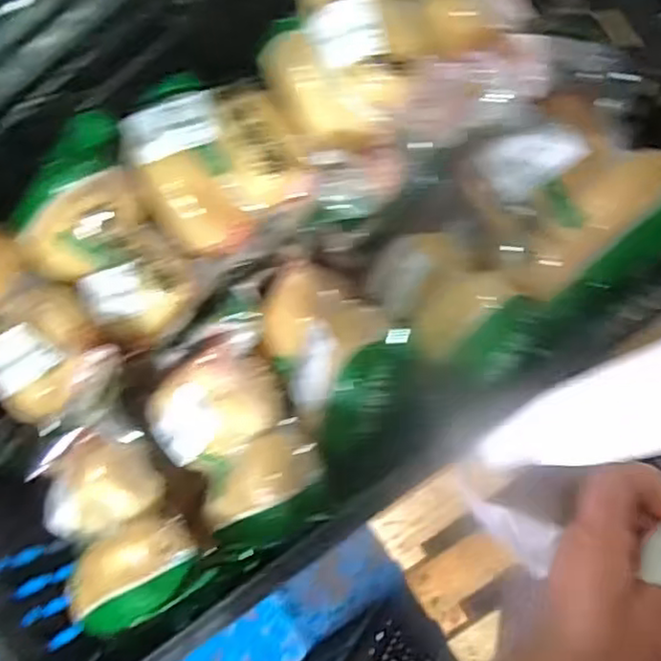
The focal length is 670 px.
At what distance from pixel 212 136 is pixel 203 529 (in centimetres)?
30.3

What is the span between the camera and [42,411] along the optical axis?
1.919 ft

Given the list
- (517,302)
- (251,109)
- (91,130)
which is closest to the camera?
(517,302)

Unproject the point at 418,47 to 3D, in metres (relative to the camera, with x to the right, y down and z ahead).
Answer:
(0.072, -0.213, 0.511)

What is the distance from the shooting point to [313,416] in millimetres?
493

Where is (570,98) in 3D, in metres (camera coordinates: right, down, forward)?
(0.172, -0.163, 0.454)

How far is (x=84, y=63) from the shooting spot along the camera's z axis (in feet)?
1.800

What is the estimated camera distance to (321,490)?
47.7 centimetres

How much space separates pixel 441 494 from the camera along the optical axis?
1257 mm

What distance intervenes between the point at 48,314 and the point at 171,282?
0.089 m

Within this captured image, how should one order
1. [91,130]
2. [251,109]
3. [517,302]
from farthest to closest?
[91,130] → [251,109] → [517,302]

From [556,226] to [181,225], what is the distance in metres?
0.293

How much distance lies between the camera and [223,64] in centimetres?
61.4

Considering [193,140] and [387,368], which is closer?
[387,368]

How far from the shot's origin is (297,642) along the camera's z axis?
4.619 ft

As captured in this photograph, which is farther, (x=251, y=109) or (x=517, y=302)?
(x=251, y=109)

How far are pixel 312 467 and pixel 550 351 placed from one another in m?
0.188

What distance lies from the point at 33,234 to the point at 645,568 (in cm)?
50.9

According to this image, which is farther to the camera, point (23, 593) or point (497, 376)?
point (23, 593)

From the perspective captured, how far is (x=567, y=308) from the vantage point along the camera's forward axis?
1.444 feet

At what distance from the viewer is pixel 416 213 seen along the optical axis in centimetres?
53.3

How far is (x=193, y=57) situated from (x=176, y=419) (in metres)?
0.301

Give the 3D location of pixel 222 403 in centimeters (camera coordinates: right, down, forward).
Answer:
(-7.1, 5.4, 49.6)
